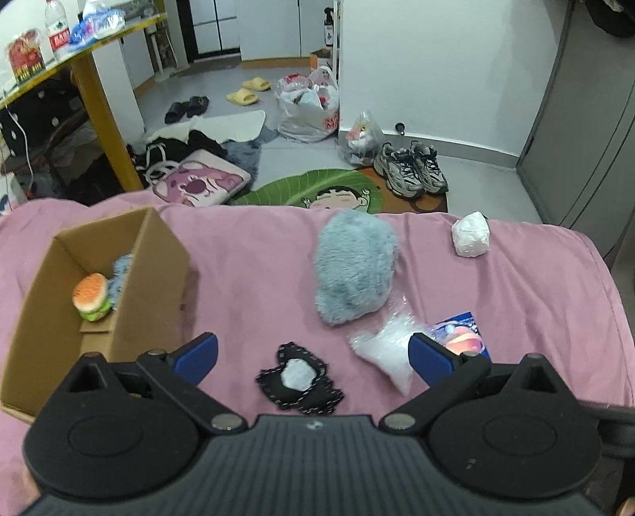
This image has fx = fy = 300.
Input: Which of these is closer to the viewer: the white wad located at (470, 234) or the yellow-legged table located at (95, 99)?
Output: white wad
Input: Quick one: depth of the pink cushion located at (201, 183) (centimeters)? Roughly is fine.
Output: 96
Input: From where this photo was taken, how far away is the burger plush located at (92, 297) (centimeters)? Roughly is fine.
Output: 26
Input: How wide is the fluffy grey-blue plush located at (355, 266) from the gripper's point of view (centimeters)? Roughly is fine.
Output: 7
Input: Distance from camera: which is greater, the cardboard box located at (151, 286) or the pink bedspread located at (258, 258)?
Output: pink bedspread
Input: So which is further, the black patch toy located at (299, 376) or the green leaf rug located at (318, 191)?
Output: green leaf rug
